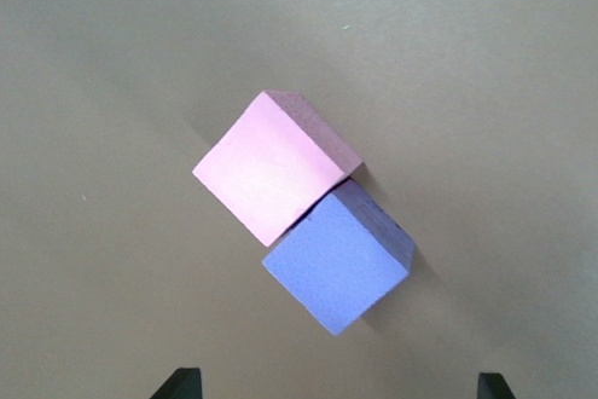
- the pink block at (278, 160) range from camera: 0.246 metres
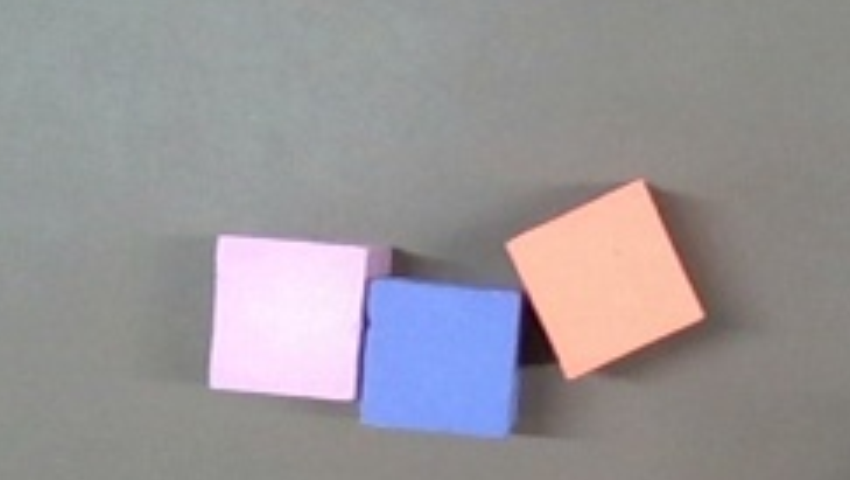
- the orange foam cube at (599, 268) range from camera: 0.534 metres
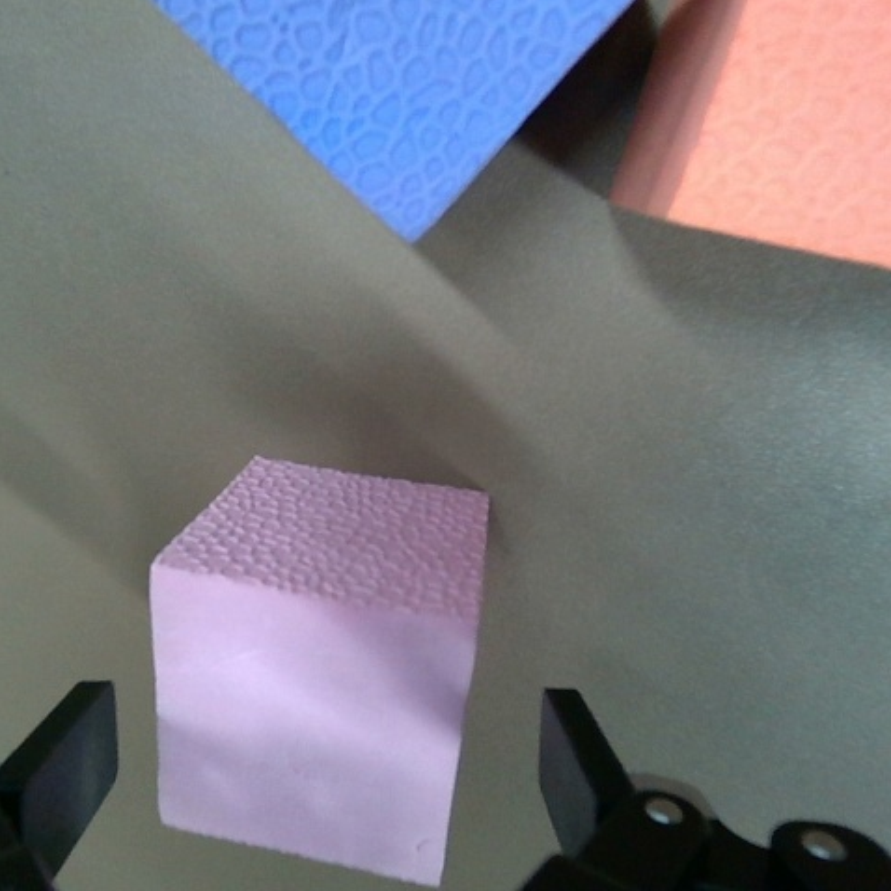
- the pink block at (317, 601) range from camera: 0.126 metres
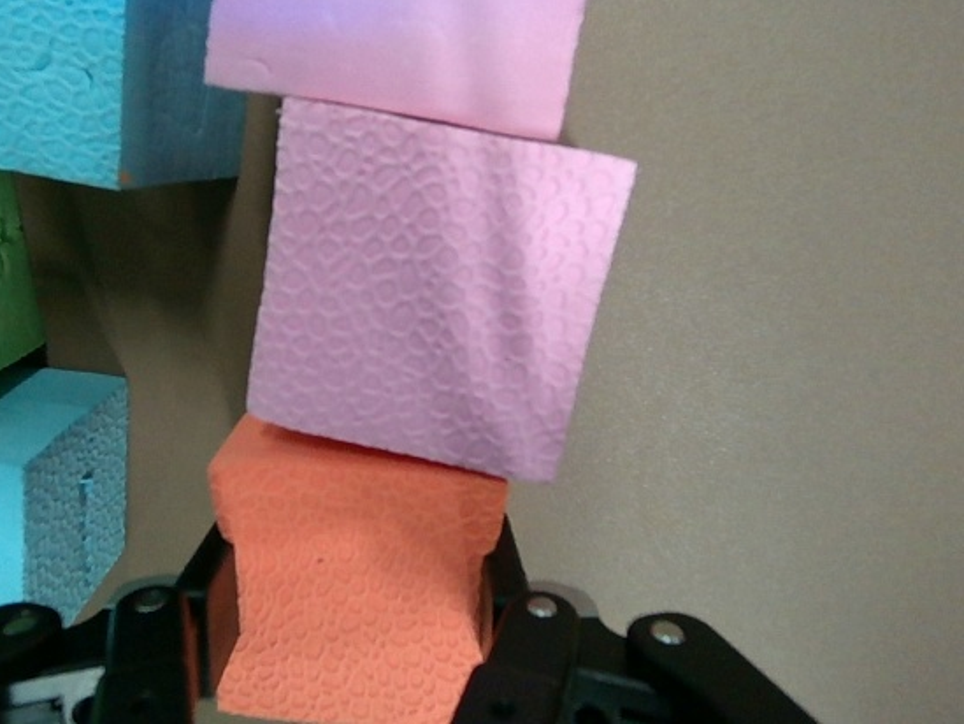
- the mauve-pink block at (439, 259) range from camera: 0.117 metres
